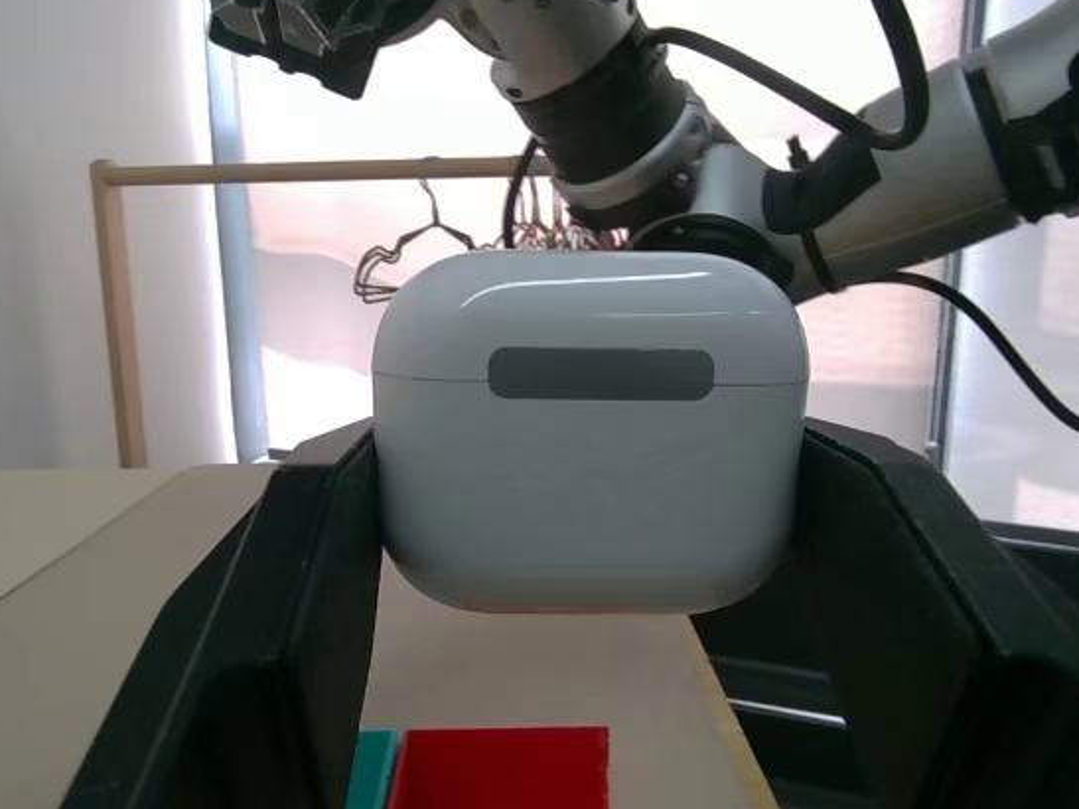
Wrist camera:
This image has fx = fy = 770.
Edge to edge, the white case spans 5.0 centimeters.
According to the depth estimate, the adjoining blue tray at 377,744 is 26.1 centimeters from the camera.
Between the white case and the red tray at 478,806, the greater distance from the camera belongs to the red tray.
